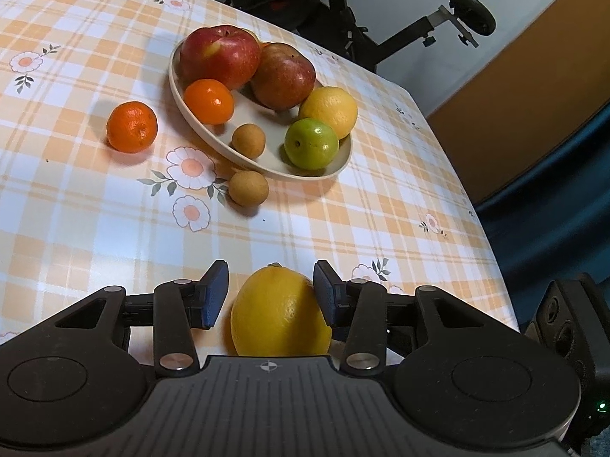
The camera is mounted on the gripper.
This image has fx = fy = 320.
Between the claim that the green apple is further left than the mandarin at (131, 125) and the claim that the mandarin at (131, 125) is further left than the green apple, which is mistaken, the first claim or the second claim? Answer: The first claim.
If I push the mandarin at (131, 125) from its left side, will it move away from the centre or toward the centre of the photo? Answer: Toward the centre.
